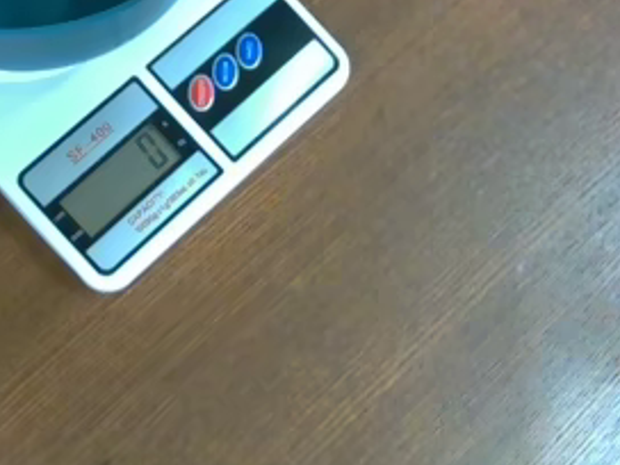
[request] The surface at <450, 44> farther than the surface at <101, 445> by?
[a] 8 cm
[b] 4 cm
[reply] [a]
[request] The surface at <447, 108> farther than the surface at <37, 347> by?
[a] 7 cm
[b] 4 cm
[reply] [a]
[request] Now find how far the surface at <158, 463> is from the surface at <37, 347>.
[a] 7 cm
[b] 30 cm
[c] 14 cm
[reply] [a]
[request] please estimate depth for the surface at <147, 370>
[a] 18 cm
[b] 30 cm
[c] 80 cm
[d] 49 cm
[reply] [b]
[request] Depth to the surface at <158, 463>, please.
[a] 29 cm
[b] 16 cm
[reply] [a]
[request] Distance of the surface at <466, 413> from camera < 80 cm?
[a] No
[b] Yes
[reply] [b]
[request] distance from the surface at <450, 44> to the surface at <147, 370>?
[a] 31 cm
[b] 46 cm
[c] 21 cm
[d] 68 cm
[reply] [c]
